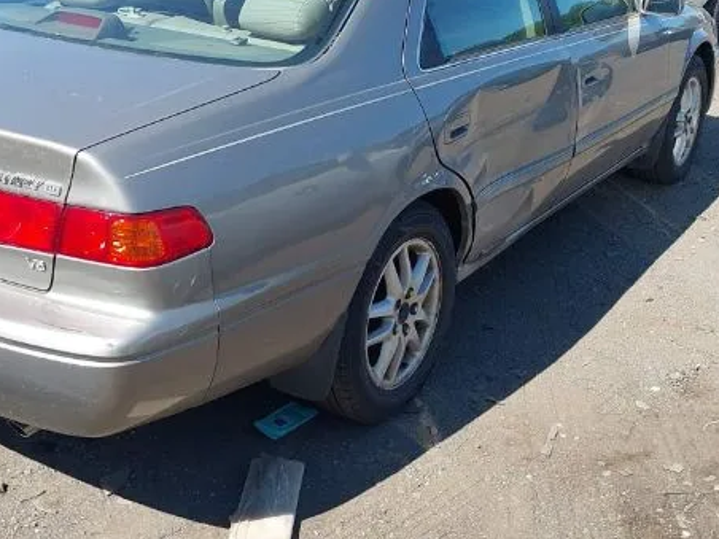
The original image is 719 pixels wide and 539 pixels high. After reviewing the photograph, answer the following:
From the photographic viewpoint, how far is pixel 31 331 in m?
2.55

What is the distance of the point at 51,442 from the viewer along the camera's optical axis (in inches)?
132

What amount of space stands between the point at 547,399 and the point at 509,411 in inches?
6.9

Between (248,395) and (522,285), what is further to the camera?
(522,285)

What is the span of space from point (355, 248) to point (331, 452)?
75 cm

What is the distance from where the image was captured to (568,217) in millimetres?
5468

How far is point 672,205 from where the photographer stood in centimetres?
577

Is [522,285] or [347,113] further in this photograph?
[522,285]

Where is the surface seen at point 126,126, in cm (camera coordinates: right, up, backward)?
(-56, 35, -257)

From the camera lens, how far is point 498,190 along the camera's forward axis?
379 centimetres

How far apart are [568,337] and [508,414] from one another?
691mm

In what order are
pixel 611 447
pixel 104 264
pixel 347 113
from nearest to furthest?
pixel 104 264
pixel 347 113
pixel 611 447

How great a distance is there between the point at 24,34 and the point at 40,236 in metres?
0.95

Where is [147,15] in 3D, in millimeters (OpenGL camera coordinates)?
(-674, 806, -3339)

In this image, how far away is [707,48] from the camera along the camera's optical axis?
5829 mm

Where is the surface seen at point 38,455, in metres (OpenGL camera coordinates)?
(-0.97, -0.56, -3.30)

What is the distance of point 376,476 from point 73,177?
1396 mm

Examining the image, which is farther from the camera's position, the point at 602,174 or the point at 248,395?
the point at 602,174

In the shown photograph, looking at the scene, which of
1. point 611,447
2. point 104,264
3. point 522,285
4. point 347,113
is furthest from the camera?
point 522,285

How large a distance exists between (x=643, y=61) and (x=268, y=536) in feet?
9.85

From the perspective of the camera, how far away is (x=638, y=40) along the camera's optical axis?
4.82 m

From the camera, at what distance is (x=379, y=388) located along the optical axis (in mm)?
3442

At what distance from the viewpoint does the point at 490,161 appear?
12.1ft
